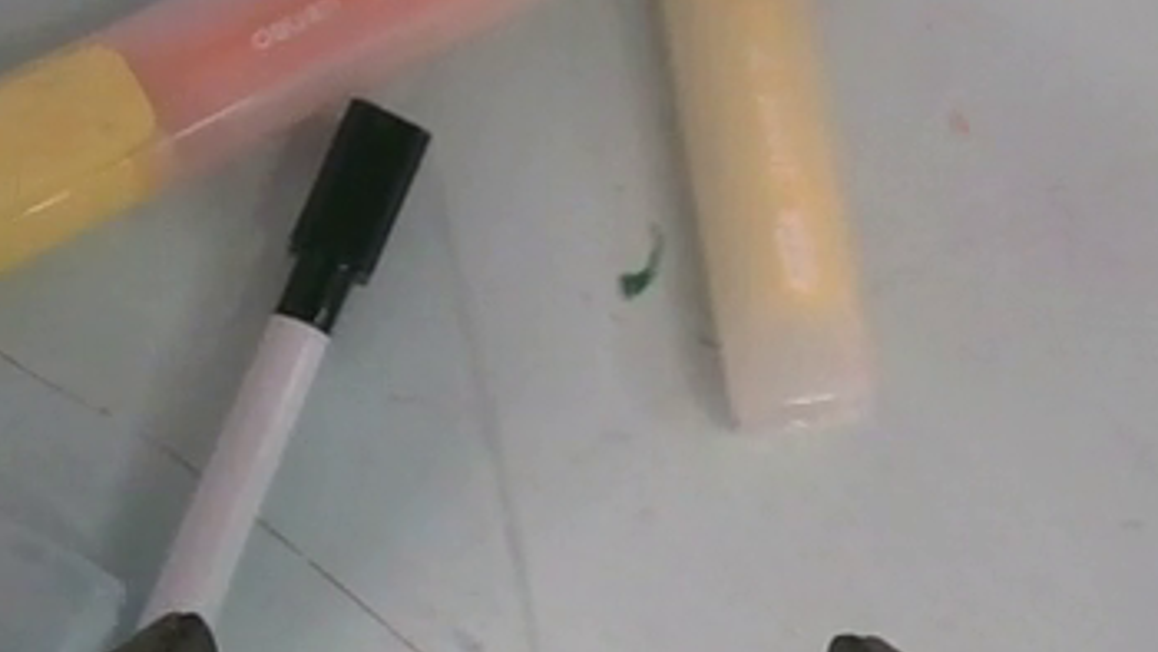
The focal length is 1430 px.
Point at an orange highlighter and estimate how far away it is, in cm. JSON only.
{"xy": [779, 226], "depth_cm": 21.5}
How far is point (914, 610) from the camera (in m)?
0.231
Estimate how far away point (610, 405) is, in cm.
22.2
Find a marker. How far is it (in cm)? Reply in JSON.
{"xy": [378, 147], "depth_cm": 20.3}
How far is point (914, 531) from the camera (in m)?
0.232
